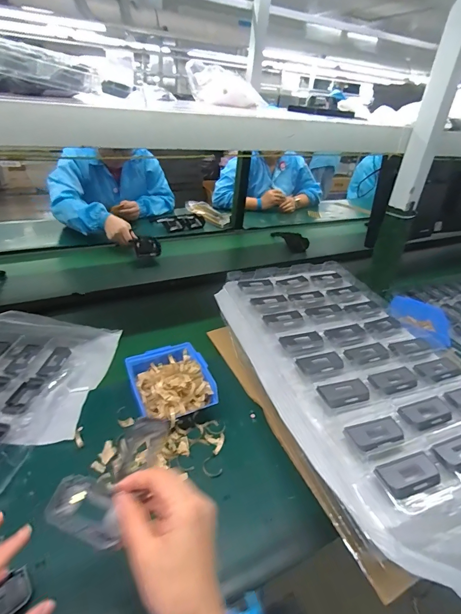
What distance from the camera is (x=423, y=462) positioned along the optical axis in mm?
429

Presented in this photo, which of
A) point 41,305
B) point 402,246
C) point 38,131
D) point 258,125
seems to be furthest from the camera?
point 41,305

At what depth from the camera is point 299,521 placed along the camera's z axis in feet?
1.589

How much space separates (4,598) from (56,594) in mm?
51

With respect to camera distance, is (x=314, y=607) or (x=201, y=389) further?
(x=314, y=607)

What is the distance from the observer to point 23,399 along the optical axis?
1.904 ft

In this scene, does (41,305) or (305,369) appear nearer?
(305,369)

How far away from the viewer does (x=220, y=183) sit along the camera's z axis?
62.51 inches

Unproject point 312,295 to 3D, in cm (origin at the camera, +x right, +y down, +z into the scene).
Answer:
(17.2, -3.1, 71.2)

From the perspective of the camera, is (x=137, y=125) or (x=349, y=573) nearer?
(x=137, y=125)

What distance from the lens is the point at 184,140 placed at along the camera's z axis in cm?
45.4

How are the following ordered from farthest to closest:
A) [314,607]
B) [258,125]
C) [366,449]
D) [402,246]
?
[314,607] > [402,246] > [258,125] > [366,449]

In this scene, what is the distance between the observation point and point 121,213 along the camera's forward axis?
1.295 meters

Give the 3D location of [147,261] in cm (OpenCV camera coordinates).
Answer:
(-26.4, -15.5, 106.3)

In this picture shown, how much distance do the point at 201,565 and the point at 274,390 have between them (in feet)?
0.901

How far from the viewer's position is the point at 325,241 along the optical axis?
132.1 cm

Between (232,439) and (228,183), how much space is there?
1285mm

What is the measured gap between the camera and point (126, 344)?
2.410 feet

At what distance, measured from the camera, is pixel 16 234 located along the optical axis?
1246 millimetres

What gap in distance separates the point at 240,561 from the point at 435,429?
295 mm

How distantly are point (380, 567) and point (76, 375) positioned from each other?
53.6 centimetres

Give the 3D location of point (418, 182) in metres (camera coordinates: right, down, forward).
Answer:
(0.378, -0.255, 0.657)

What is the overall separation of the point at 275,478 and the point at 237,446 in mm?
71
